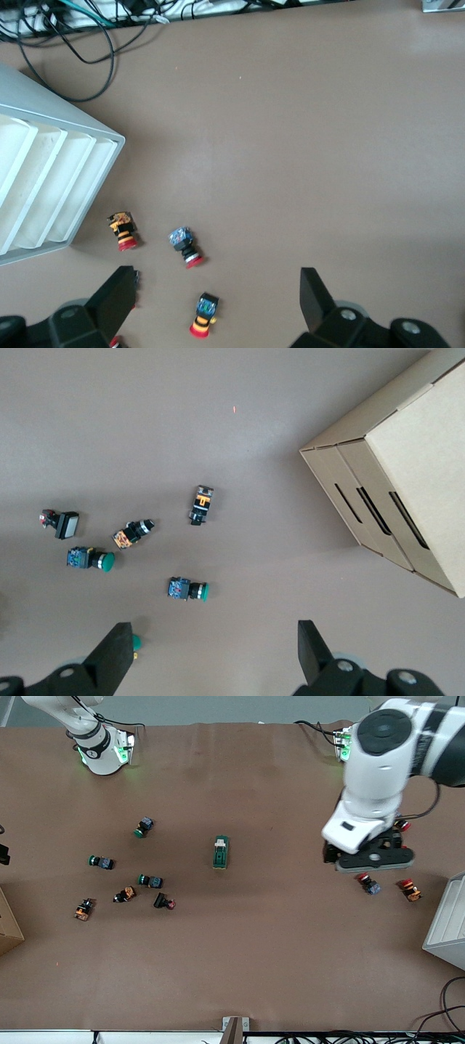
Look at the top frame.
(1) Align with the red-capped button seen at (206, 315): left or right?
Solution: left
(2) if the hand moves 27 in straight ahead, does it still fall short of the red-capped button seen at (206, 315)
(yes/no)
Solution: no
